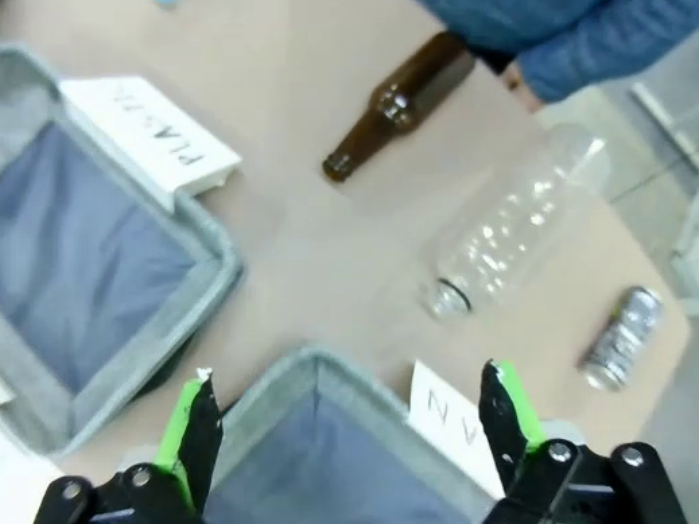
> I need the width of the brown bottle at (435, 70). Give it in cm. Digits only.
5.1
> Estimate the camera's range to the brown bottle at (435, 70). Give it in cm. Digits only.
42.1
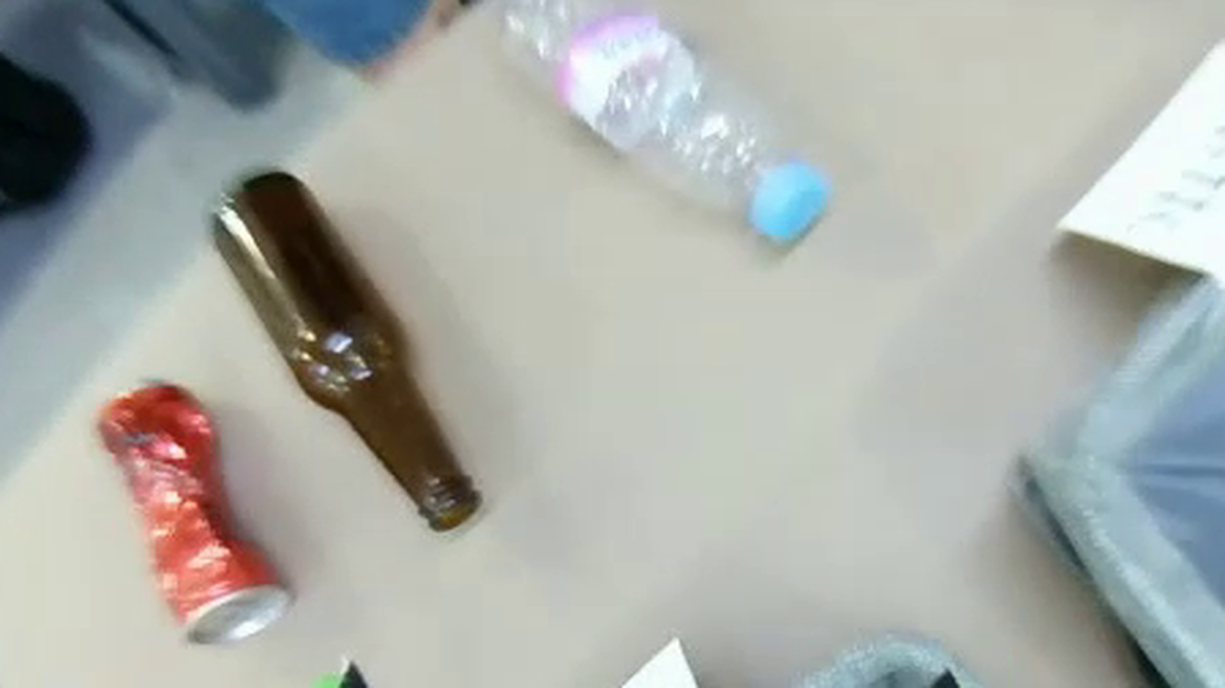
> Estimate the camera's range to the blue cap at (792, 195). Give it in cm. Digits only.
37.5
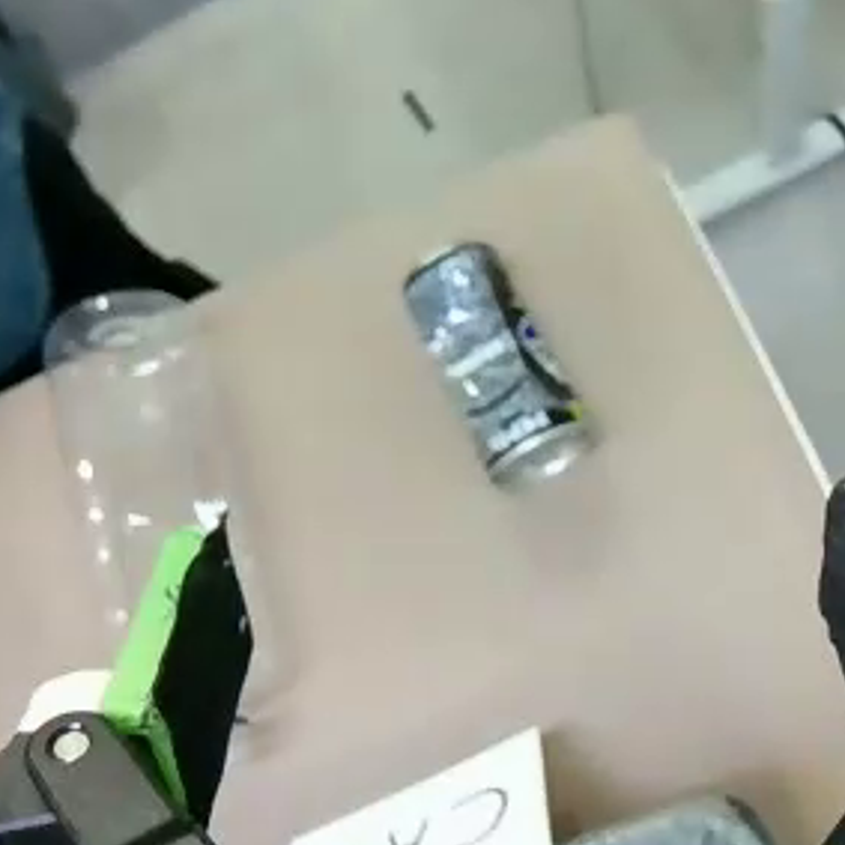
> Estimate the camera's range to the dark can at (524, 413). Give it in cm. Digits only.
47.5
